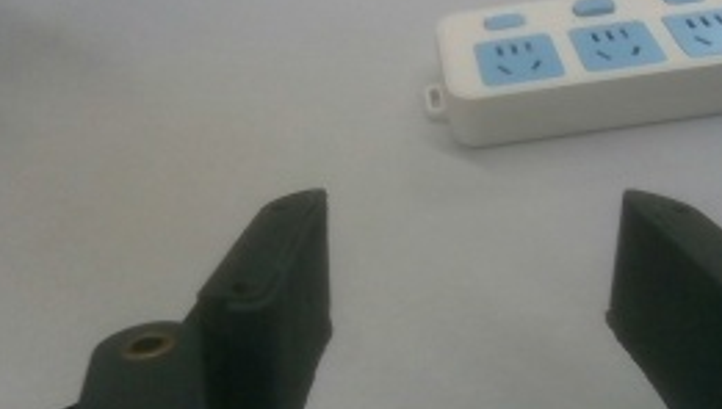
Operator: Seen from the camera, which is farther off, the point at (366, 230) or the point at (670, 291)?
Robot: point at (366, 230)
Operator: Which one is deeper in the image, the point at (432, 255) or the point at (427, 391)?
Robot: point at (432, 255)
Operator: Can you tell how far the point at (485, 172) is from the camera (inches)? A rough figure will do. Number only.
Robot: 10
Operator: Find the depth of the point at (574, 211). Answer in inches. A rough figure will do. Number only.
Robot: 9
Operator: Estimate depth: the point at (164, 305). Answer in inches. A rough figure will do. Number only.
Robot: 9
